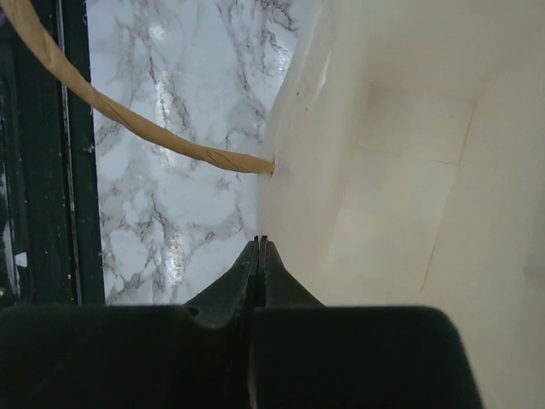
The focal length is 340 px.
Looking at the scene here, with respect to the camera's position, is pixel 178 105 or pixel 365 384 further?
pixel 178 105

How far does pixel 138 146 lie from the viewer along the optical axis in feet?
1.223

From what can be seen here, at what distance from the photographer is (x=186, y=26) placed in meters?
0.368

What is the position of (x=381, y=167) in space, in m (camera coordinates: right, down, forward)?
(0.118, -0.043, 0.369)

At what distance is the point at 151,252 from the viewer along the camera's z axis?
0.380 metres

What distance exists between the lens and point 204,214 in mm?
380

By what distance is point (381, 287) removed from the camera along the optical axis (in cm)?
37.3

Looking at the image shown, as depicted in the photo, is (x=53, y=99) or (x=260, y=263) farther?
(x=53, y=99)

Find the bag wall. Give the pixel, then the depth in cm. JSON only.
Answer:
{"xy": [409, 170], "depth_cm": 36.6}

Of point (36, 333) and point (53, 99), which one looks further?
point (53, 99)

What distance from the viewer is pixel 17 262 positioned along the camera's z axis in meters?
0.373

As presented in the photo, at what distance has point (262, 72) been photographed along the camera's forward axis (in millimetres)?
374

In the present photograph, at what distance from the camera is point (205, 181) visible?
0.378 metres

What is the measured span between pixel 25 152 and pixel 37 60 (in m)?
0.103

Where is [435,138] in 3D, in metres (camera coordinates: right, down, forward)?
(0.174, -0.073, 0.360)

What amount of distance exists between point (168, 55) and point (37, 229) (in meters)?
0.244

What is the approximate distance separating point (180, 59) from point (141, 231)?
19.7 cm

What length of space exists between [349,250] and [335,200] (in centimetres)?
5.9
